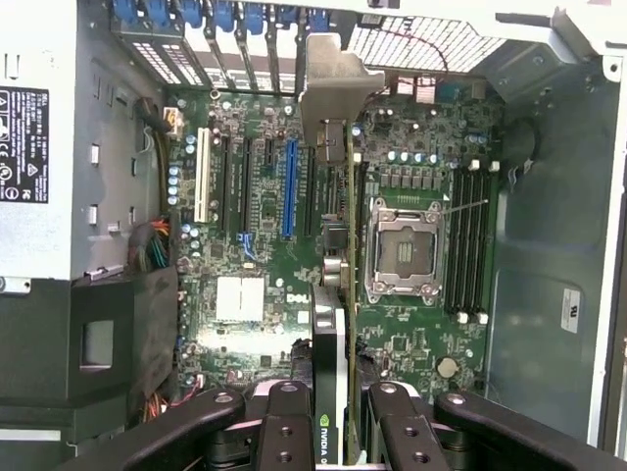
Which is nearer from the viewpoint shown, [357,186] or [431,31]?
[431,31]

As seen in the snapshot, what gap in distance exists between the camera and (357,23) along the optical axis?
23.9 centimetres

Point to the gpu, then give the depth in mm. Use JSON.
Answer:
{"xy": [328, 392], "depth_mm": 133}

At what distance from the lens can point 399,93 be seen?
1.135 feet

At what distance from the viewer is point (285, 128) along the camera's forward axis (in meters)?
0.368

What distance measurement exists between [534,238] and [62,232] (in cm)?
34.9

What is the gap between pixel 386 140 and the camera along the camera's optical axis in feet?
1.225

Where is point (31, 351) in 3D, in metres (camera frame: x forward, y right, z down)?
(0.219, -0.161, 0.064)

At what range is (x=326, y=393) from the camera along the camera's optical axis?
0.133m

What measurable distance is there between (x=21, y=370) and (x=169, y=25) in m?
0.229

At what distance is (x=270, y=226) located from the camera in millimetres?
371

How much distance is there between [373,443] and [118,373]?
0.694 ft

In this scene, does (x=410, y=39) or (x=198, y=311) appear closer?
(x=410, y=39)

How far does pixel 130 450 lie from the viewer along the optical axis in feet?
0.249

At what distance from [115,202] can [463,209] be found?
0.309m

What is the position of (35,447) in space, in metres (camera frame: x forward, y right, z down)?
(0.235, -0.170, 0.128)

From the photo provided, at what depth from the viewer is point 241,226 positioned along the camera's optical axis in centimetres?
36.2

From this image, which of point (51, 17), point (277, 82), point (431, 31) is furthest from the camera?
point (277, 82)
